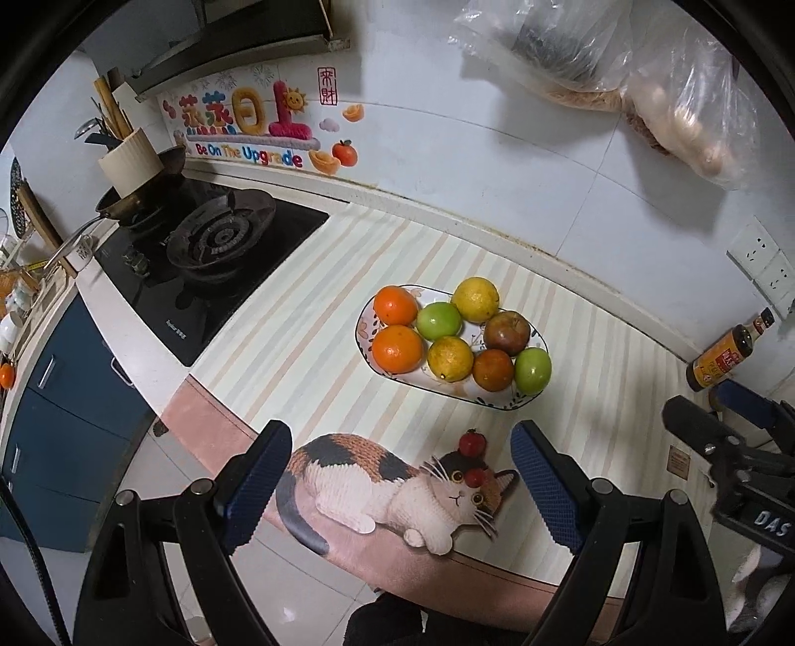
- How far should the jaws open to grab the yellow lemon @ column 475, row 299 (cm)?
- 6.0 cm
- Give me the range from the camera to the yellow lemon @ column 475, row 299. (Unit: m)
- 0.389 m
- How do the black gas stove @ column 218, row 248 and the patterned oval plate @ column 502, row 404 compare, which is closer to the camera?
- the patterned oval plate
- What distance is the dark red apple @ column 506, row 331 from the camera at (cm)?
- 38.0 cm
